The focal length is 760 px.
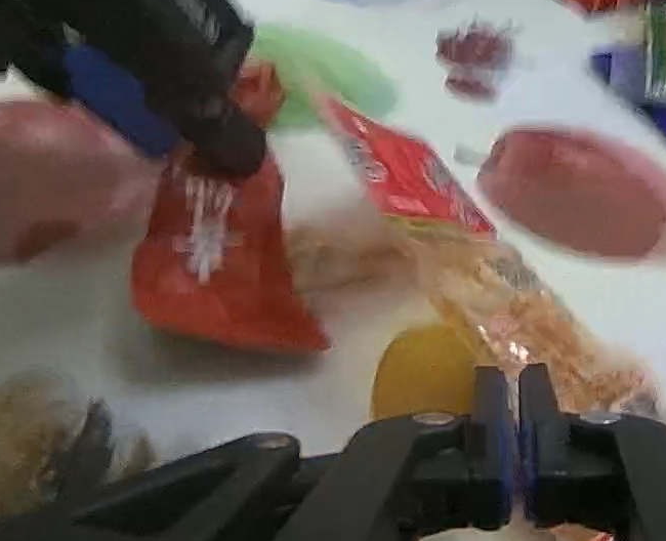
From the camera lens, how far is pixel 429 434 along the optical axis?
3.87 inches

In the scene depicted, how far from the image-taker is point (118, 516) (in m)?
0.080

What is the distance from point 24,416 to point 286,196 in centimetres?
12.3

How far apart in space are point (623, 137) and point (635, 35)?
0.379 feet

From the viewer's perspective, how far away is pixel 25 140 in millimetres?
279

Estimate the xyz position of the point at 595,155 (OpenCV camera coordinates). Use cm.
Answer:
(11.9, -5.2, 32.9)

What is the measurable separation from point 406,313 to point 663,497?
0.173 metres

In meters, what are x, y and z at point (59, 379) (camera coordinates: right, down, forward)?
(-0.083, 0.033, 0.218)

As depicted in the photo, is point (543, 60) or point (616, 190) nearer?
point (616, 190)

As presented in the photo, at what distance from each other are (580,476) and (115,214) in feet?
0.669

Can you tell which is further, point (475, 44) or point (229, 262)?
point (475, 44)

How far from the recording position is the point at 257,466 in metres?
0.089

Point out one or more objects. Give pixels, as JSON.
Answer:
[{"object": "long clear snack strip", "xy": [490, 276]}]

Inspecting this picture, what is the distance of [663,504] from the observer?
0.071 m

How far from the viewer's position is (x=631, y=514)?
74 millimetres

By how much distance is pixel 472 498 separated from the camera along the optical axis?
0.095 metres

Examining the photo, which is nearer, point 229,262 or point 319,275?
point 229,262

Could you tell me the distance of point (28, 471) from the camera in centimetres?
19.8
